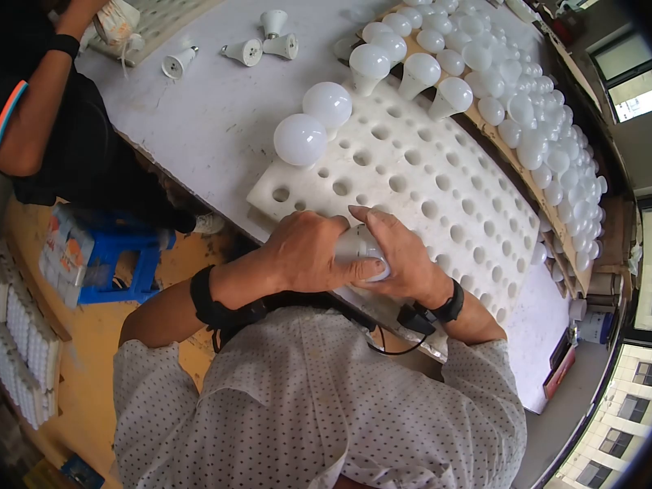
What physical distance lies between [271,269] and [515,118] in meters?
0.568

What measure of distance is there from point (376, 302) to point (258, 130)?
37.7cm

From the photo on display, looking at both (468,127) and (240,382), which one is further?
(468,127)

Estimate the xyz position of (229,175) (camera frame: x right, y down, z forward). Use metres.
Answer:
(-0.168, -0.120, 0.402)

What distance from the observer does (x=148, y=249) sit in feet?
2.724

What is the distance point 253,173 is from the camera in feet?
1.348

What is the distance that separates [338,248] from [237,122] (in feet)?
1.079

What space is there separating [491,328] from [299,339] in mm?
300

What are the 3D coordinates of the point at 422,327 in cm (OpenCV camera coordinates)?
(14.8, 12.6, 34.9)

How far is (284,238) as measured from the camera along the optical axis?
252 millimetres

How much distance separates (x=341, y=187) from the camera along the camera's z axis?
399 mm

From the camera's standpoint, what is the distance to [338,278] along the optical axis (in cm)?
23.7

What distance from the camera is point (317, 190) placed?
0.353 meters

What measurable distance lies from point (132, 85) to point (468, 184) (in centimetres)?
76.6

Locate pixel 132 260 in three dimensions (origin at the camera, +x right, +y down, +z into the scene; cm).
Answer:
(-96.2, 8.2, 97.0)

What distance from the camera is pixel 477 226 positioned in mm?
409

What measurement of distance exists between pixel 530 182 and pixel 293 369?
0.605 metres

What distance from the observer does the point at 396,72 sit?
1.306 ft

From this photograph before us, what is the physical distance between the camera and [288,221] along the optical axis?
26.4cm
